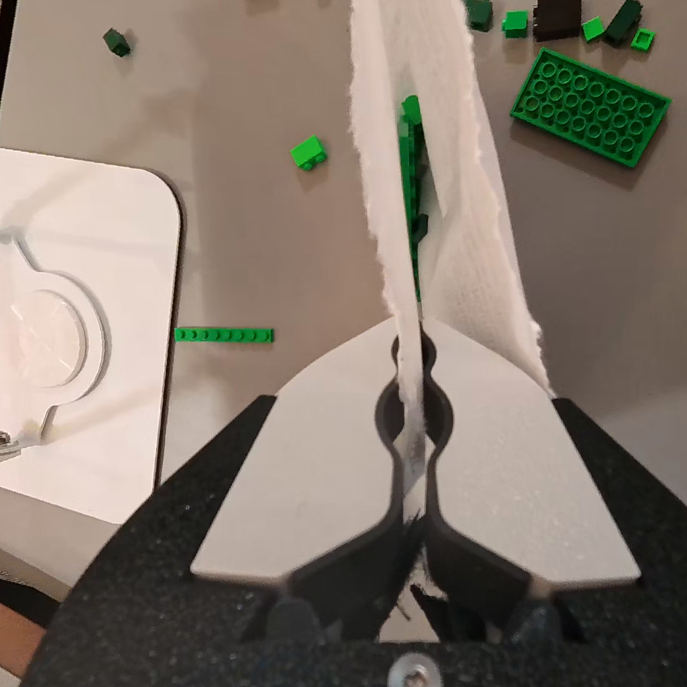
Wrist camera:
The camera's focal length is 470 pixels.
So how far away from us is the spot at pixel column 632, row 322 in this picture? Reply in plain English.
About 8.4 in.
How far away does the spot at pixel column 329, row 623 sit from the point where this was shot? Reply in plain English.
That's 2.8 in.
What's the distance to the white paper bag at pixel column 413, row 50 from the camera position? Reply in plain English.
Somewhere near 4.1 in.
